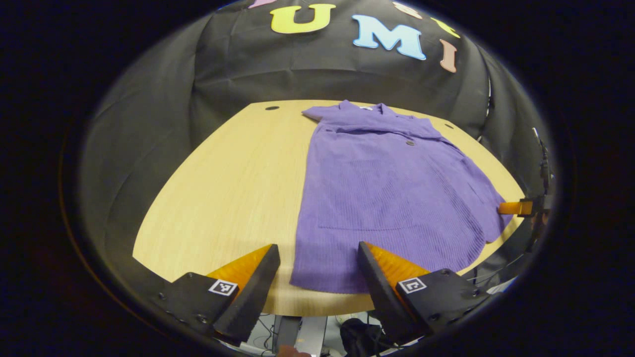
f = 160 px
(1) Depth estimate for the surface at (303, 287), please. Answer in a sentence.
Solution: Seen from the camera, the surface at (303, 287) lies at a depth of 13.3 cm.
(2) How far into the scene is the surface at (451, 208), counting from the camera? Answer in a sentence.
Solution: The range from the camera to the surface at (451, 208) is 19.7 cm.
(3) Tell me the distance from the viewpoint to the surface at (439, 107). Answer in a sentence.
Solution: The camera is separated from the surface at (439, 107) by 66.0 cm.
(4) What is the true 3D distance from the surface at (423, 95) to the surface at (303, 287)? Answer in a sentence.
Solution: The estimated distance from the surface at (303, 287) to the surface at (423, 95) is 105.8 cm.
